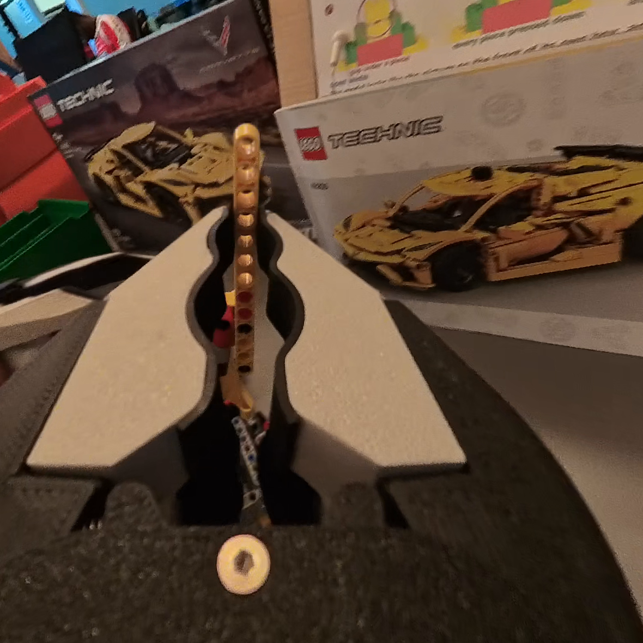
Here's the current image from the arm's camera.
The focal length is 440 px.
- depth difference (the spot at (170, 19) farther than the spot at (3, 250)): 344.4 centimetres.
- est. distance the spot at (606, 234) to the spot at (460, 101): 11.2 centimetres.
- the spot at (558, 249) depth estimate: 29.2 centimetres.
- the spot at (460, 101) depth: 24.9 centimetres.
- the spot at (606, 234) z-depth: 27.4 centimetres.
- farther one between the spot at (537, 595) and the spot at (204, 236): The spot at (204, 236).
